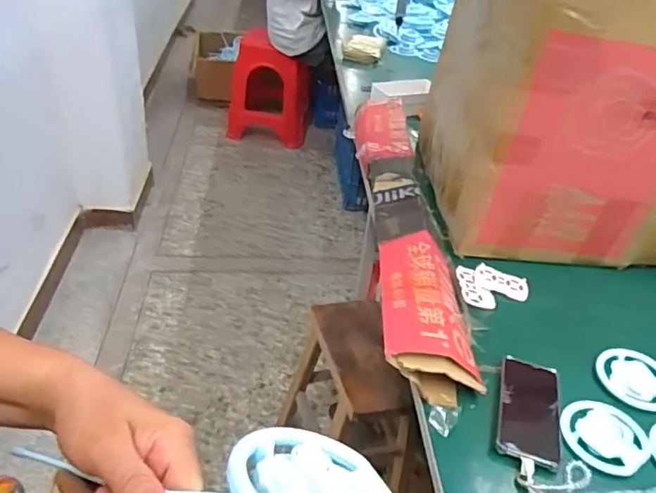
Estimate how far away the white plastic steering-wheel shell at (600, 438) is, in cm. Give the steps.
Endpoints: (564, 407), (642, 466)
Physical span ≈ 12.4 cm
Span in the image = √((642 - 564)² + (466 - 407)²) = 98 px
Focal length ≈ 560 px
Distance from the camera = focal length × physical span / span in the image = 560 × 12.4 / 98 = 70.9 cm
